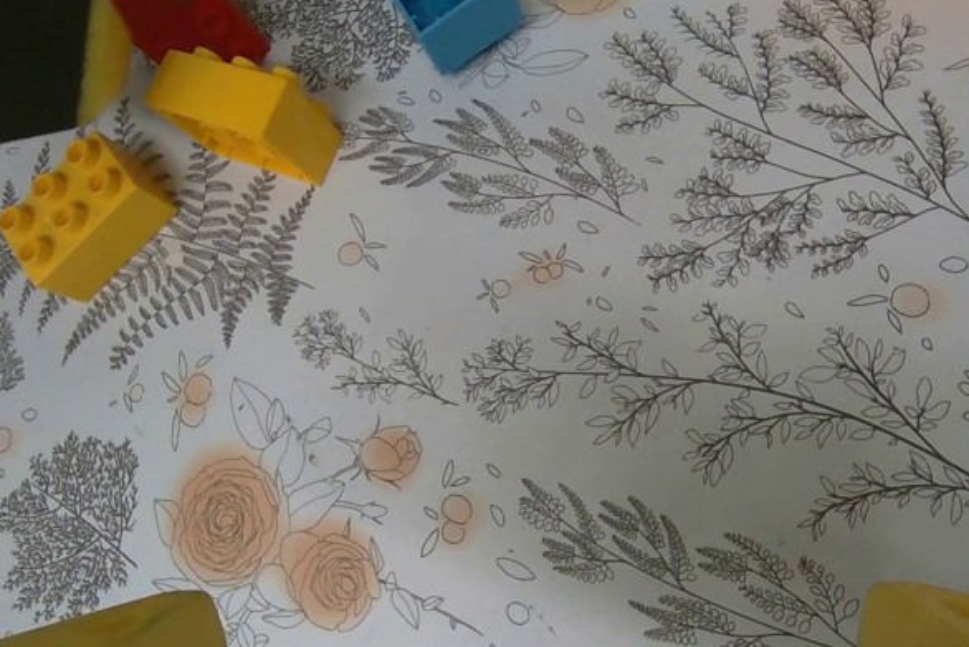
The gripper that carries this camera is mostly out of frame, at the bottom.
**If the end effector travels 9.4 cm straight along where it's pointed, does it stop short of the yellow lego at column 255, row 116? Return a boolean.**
True

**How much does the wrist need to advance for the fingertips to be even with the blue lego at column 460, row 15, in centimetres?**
14.3 cm

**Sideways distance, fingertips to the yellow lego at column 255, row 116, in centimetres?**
8.0 cm left

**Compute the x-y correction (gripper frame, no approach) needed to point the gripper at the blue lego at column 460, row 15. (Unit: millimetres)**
21 mm left / 87 mm up

